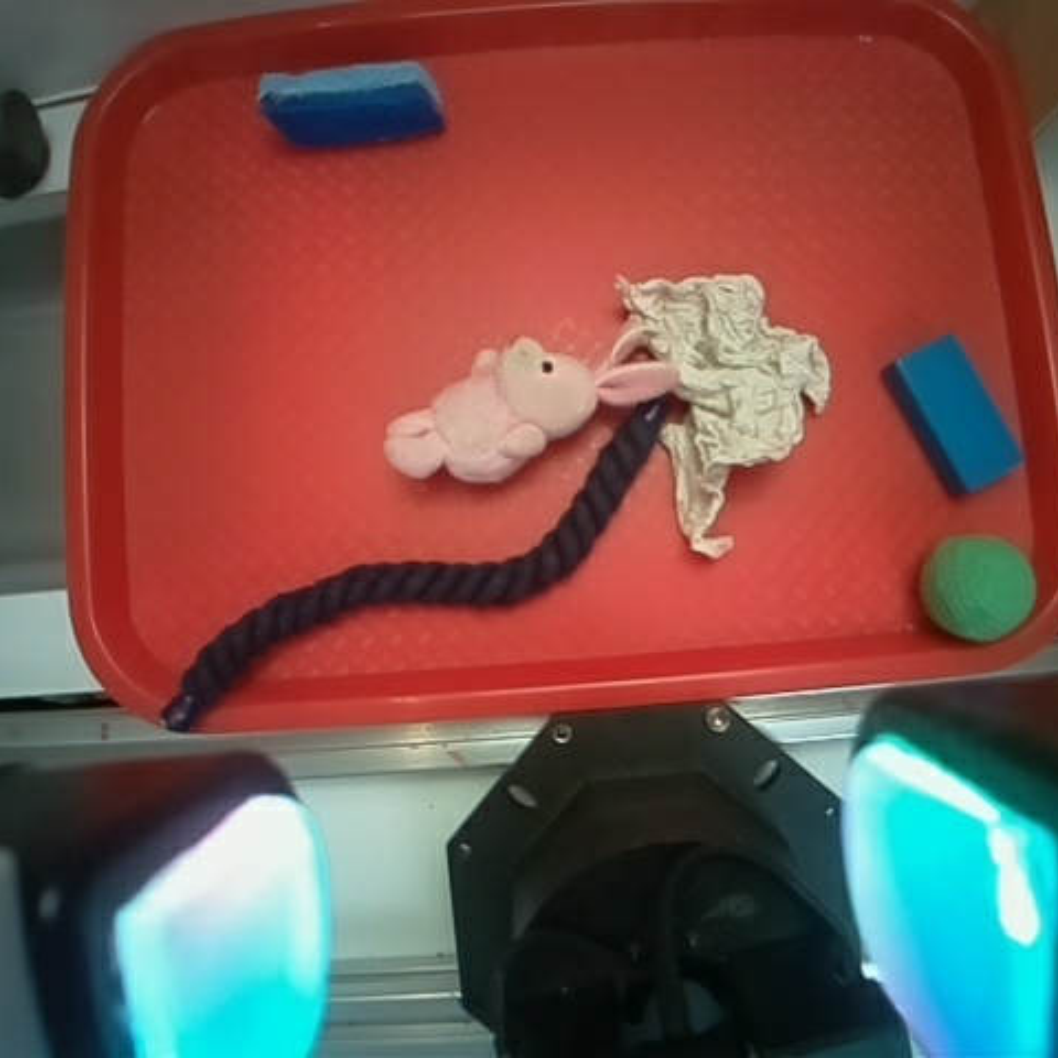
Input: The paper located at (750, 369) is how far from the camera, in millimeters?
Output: Maybe 275 millimeters.
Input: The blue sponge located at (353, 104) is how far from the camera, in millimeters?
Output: Maybe 282 millimeters.
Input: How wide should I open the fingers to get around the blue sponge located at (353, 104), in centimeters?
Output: Just about 2.8 centimeters.
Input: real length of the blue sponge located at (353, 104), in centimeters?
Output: Roughly 6.9 centimeters.
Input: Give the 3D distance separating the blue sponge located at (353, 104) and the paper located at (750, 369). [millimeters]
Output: About 191 millimeters.
